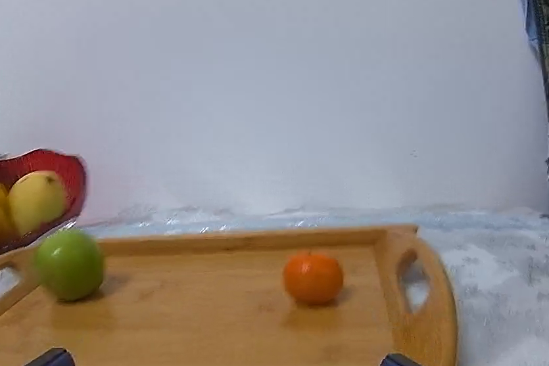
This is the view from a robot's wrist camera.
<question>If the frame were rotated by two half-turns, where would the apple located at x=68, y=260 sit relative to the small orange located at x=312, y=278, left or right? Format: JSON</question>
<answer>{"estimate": "left"}</answer>
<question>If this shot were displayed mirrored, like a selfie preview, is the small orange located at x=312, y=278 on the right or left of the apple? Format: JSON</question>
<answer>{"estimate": "left"}</answer>
